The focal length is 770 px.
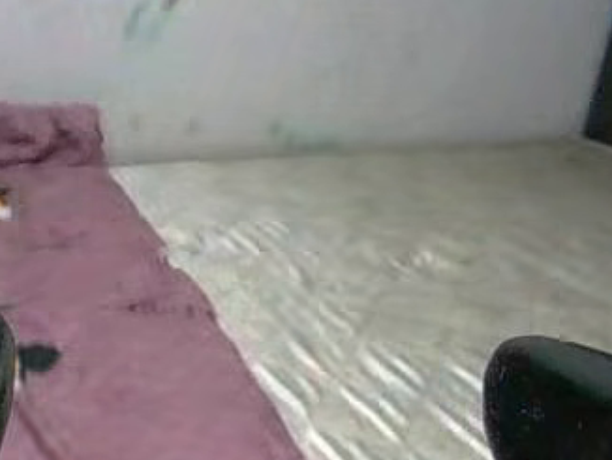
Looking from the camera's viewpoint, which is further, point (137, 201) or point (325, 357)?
point (137, 201)

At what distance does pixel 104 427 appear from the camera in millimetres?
680

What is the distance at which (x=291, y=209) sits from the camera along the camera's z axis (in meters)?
1.352

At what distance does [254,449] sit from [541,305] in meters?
0.577

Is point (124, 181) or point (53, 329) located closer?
point (53, 329)

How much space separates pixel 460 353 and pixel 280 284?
266 mm

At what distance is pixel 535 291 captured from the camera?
114.1 centimetres

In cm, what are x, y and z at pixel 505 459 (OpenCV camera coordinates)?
(2.6, 3.0, 10.2)

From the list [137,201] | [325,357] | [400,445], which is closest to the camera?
[400,445]

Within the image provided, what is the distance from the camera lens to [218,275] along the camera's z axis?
107.1 centimetres

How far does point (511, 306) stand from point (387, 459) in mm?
417

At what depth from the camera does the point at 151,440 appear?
667mm

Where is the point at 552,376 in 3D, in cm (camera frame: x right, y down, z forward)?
(2.8, 1.7, 9.1)

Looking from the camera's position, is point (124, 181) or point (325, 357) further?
point (124, 181)

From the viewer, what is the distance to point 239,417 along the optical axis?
27.90 inches

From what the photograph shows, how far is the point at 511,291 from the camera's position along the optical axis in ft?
3.707

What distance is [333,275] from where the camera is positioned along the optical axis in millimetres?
1115

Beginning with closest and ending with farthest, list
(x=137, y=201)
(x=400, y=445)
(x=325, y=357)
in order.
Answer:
(x=400, y=445)
(x=325, y=357)
(x=137, y=201)

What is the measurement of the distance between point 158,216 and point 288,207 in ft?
0.775

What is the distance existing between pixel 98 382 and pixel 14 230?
412 mm

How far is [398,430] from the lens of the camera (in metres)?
0.778

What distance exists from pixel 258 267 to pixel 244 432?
0.441 metres

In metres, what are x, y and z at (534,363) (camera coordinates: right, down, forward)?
(0.027, 0.016, 0.096)
